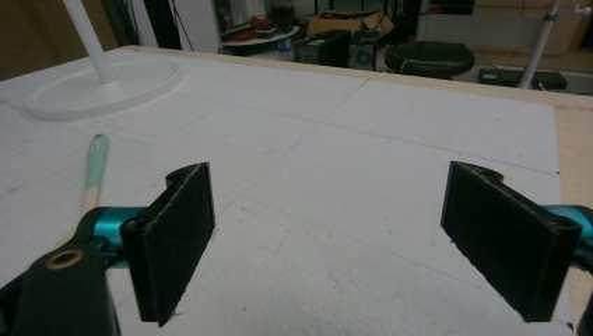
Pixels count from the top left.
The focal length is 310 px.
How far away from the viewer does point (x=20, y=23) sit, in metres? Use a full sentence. Point (x=20, y=23) has a depth from the camera of 1.511 metres.
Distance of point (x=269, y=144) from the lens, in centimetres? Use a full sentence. In this image, the depth of point (x=269, y=144) is roughly 28.3 centimetres.
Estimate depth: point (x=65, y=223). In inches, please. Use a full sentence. The range from the camera to point (x=65, y=223) is 8.6 inches.
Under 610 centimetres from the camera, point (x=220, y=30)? Yes.
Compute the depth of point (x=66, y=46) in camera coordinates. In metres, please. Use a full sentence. In camera coordinates, point (x=66, y=46) has a depth of 1.703 metres.
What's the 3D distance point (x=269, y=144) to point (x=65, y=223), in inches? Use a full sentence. Point (x=269, y=144) and point (x=65, y=223) are 6.6 inches apart.
